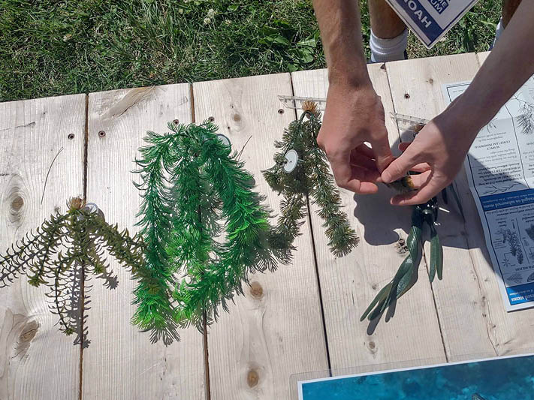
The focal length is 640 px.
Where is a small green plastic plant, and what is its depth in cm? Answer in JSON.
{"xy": [308, 182], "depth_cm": 90.4}
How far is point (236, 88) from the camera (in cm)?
97.5
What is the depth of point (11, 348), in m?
0.849
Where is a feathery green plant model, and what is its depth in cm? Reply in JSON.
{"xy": [196, 226], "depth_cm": 87.7}
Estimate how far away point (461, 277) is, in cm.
87.2
